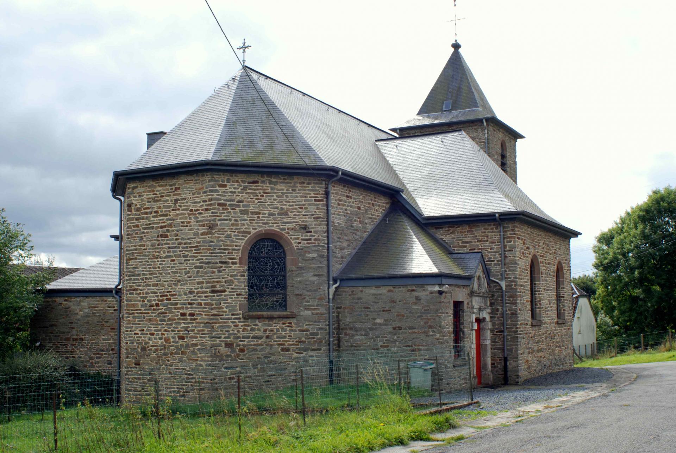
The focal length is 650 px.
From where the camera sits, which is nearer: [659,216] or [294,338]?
[294,338]

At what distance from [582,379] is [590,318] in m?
27.0

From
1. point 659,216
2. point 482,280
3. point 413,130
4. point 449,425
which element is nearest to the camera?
point 449,425

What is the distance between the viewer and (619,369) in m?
22.3

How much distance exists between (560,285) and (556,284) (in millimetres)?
455

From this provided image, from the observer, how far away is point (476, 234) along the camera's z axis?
19.5 m

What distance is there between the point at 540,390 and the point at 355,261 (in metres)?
5.66

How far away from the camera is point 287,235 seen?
16.2 m

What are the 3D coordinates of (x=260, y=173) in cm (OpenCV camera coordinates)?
(-192, -132, 1608)

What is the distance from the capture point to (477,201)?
65.1 feet

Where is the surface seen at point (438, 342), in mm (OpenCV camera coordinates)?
(2444, 2818, 15859)

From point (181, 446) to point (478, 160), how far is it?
51.2ft

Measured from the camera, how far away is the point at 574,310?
137ft

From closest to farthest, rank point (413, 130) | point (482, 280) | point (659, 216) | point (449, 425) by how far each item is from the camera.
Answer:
point (449, 425) → point (482, 280) → point (413, 130) → point (659, 216)

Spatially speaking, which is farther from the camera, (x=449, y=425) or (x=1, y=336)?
(x=1, y=336)

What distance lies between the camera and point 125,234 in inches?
655

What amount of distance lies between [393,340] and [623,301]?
30710 millimetres

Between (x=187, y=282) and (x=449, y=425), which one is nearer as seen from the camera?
(x=449, y=425)

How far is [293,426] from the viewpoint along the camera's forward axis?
1002 cm

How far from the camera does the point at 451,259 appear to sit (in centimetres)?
1803

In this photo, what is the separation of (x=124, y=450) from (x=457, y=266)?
11.1 m

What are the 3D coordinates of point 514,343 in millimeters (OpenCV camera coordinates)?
(5128, 3405, 18875)

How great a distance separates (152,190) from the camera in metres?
16.3
